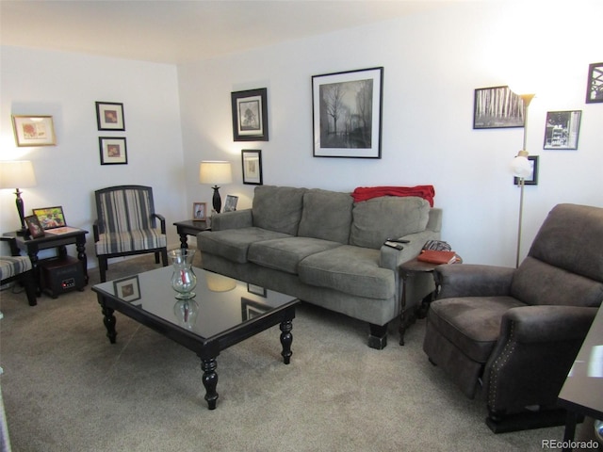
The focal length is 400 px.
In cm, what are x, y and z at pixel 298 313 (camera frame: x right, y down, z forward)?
(-3, 73, 335)

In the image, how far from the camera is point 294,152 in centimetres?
430

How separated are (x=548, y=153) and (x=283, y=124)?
8.31 ft

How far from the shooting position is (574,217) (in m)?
2.29

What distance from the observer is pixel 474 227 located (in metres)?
3.25

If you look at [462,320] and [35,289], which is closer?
[462,320]

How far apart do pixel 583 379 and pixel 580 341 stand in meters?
0.91

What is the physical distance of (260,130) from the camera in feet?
14.9

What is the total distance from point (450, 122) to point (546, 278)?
59.0 inches

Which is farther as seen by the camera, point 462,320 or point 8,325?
point 8,325

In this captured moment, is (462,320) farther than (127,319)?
No

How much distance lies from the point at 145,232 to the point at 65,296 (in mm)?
1014

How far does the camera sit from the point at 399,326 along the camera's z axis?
115 inches

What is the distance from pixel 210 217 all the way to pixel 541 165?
9.97 feet

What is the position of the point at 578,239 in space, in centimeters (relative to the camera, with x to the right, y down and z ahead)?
(152, 7, 220)

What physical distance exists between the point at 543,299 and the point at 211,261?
2876 mm

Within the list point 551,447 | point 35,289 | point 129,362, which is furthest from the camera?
point 35,289

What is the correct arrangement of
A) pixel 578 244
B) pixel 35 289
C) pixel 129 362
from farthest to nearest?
1. pixel 35 289
2. pixel 129 362
3. pixel 578 244

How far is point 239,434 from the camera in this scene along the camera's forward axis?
194cm

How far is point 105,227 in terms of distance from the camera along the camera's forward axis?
443cm

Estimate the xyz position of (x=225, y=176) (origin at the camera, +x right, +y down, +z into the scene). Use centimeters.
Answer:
(-86, -56, 456)

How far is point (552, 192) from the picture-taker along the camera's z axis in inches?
113

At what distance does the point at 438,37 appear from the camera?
3.21m
